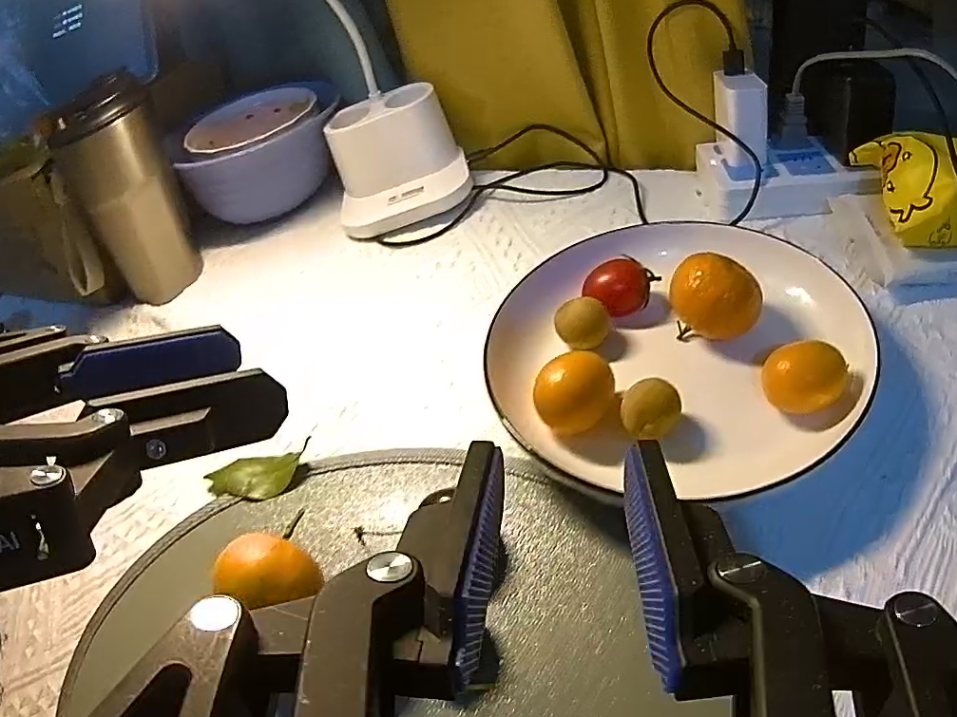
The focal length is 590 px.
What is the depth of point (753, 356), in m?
0.268
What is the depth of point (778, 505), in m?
0.211
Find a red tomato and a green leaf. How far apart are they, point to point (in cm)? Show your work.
Red tomato: at (616, 287), depth ≈ 28.9 cm
Green leaf: at (258, 477), depth ≈ 24.4 cm
Offset in the image plane ≈ 19.4 cm
Depth offset = 28.9 − 24.4 = 4.5 cm
Total distance = √(offset in the image plane² + depth offset²) = √(19.4² + 4.5²) = 19.9 cm
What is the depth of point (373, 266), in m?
0.378
